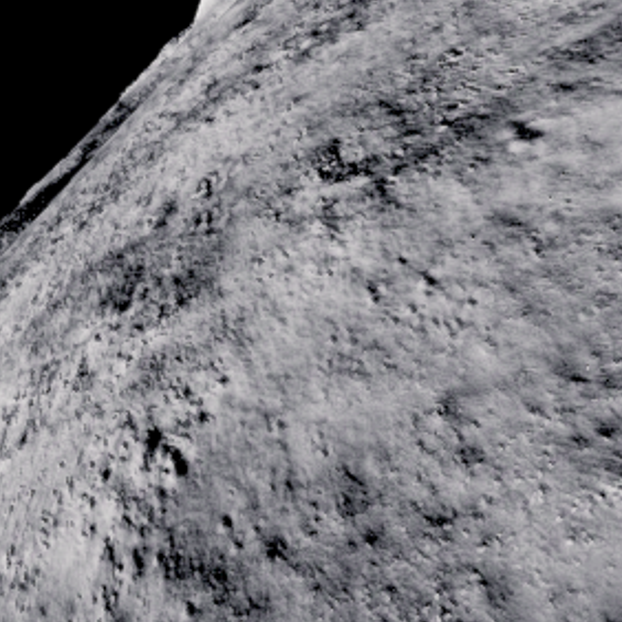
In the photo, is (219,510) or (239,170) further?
(239,170)

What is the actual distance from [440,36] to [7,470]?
21.7m

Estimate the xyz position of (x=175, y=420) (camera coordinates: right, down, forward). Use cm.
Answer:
(-340, 265, 1919)

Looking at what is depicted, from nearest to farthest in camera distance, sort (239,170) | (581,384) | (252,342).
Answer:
(581,384)
(252,342)
(239,170)

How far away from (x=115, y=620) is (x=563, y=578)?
9.87 meters

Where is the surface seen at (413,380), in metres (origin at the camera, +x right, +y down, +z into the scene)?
(1.95, 1.21, 13.27)

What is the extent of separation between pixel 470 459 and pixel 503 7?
49.9 ft

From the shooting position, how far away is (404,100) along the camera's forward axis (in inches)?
845

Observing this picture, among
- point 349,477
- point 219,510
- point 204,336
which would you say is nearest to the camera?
point 349,477

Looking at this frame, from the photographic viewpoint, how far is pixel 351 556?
38.9ft

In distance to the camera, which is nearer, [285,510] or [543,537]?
[543,537]

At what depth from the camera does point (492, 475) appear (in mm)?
10758

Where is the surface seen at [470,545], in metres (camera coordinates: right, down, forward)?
(2.30, 3.22, 10.36)

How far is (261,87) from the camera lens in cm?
3741

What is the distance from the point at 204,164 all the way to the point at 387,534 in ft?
88.9

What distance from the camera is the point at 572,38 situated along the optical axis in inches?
646

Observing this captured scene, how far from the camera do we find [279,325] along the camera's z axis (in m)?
18.3

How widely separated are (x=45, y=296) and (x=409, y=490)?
39619mm

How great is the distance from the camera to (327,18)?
36450 millimetres

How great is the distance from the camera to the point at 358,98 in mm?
24631

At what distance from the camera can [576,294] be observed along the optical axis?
1158 cm

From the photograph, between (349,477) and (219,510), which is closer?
(349,477)

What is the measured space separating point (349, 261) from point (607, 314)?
25.7 feet
